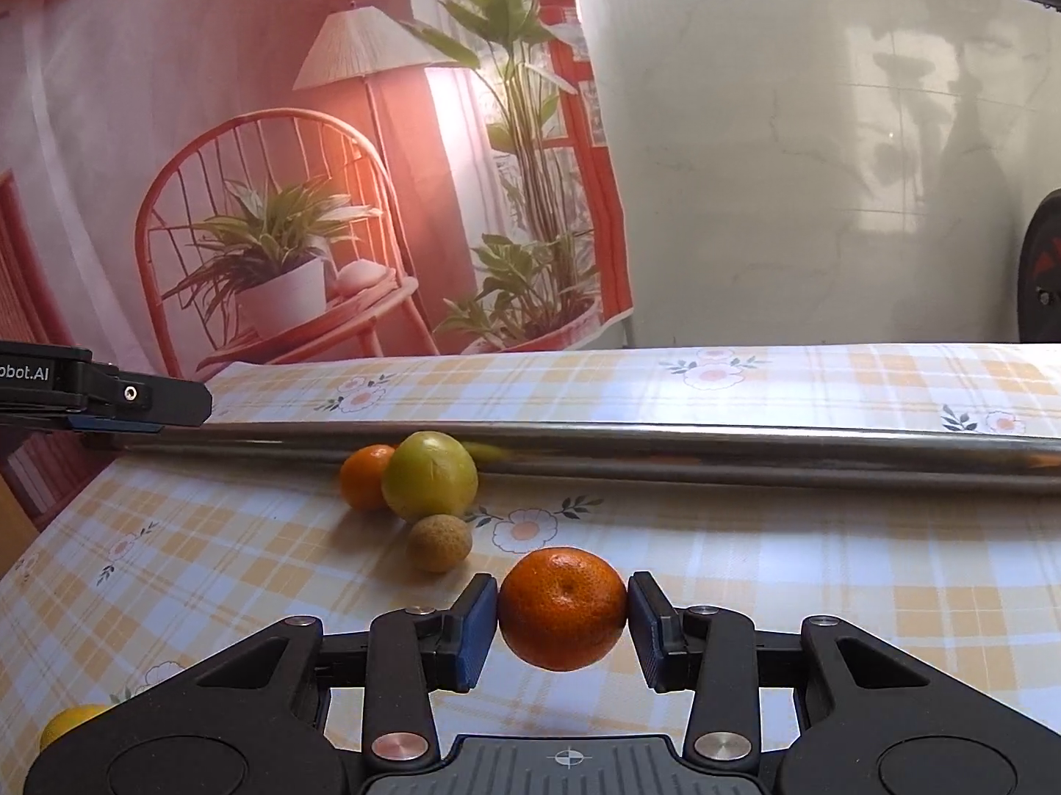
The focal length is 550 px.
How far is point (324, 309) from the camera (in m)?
0.748
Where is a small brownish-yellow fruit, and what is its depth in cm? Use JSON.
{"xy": [442, 539], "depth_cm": 23.2}
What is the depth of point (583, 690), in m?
0.182
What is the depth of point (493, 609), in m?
0.134
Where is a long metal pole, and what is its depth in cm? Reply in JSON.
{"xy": [552, 449], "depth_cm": 26.8}
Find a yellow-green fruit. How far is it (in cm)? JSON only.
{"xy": [430, 476], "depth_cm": 24.6}
